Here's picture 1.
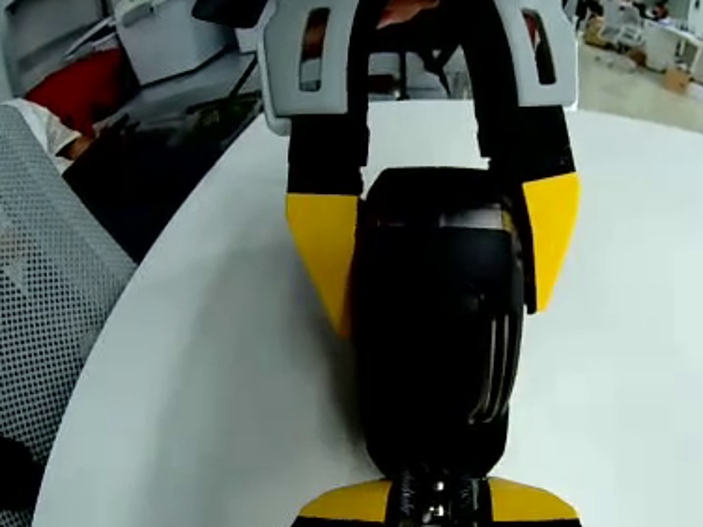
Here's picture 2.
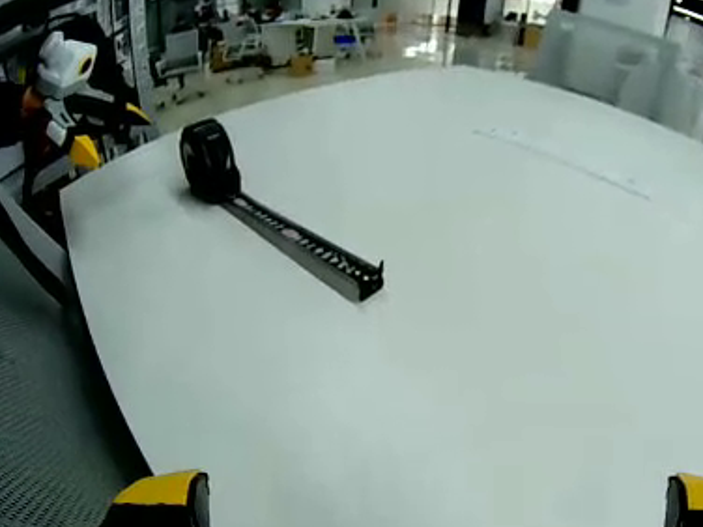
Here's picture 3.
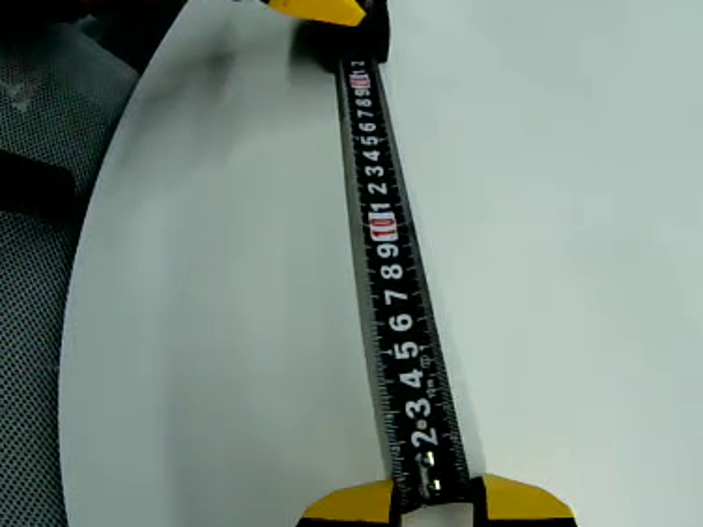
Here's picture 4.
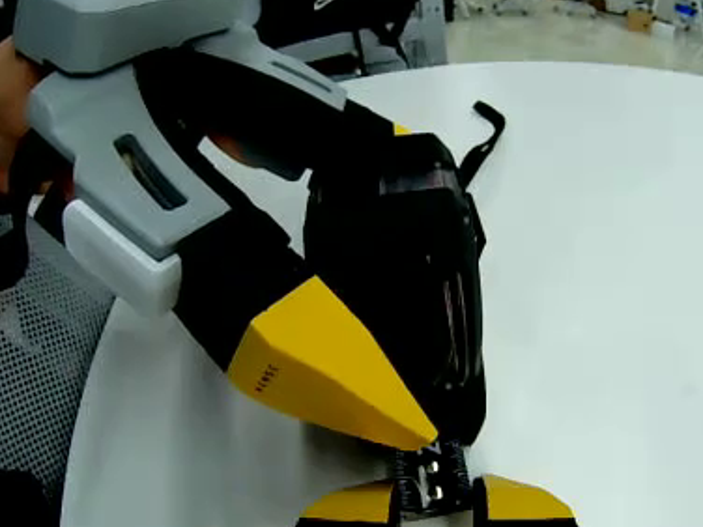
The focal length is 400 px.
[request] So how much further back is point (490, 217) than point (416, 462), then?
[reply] 8.3cm
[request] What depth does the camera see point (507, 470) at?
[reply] 11.5cm
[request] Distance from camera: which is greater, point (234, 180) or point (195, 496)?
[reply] point (234, 180)
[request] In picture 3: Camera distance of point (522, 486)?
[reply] 8.5cm
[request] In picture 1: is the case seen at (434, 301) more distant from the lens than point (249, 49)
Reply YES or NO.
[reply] NO
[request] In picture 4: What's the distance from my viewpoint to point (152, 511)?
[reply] 13.3cm
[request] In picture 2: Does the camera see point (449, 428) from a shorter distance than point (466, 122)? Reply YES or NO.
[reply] YES
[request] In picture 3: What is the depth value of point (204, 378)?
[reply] 15.4cm
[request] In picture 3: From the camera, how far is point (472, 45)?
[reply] 20.9cm
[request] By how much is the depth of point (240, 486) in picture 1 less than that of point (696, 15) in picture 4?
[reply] 219.5cm
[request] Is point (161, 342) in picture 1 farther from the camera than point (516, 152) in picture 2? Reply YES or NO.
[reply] NO
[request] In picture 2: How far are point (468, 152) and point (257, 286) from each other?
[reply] 32.6cm
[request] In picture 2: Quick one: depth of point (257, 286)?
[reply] 30.4cm
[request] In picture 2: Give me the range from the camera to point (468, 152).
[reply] 48.1cm
